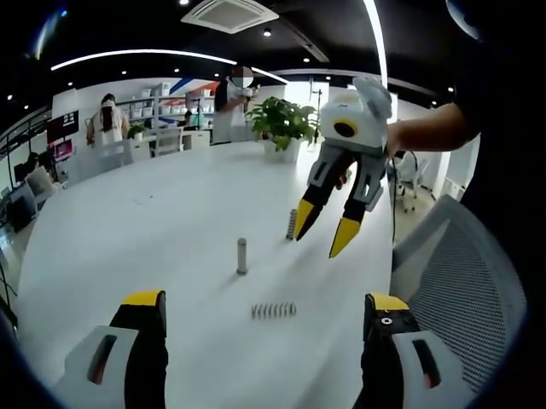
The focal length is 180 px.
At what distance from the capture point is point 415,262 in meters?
0.247

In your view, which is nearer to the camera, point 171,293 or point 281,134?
point 171,293

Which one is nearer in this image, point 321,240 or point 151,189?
point 321,240

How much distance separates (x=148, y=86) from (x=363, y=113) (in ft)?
16.612

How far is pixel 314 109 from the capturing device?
73.1cm

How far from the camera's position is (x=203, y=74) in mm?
3698

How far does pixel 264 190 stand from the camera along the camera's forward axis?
1.697 ft

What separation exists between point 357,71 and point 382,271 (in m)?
5.240

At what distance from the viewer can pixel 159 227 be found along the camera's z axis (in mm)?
318

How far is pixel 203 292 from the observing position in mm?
206

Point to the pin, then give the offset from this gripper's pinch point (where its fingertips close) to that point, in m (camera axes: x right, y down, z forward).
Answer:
[241,256], offset (-0.041, 0.000, 0.111)

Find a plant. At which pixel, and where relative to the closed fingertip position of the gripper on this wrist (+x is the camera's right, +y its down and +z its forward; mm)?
[281,123], offset (51, -456, 634)

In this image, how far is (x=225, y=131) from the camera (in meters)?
1.367

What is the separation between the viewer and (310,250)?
0.985 feet

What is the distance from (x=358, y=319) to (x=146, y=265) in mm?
314

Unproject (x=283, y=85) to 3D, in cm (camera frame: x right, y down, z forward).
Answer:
(43.3, -394.8, 465.6)

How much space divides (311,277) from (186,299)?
175mm

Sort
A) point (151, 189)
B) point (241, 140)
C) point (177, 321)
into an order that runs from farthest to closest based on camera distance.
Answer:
1. point (241, 140)
2. point (151, 189)
3. point (177, 321)

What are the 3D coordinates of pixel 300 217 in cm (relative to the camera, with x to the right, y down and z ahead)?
(3.6, 0.7, 21.1)

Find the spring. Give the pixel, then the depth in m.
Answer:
(273, 311), 0.193 m
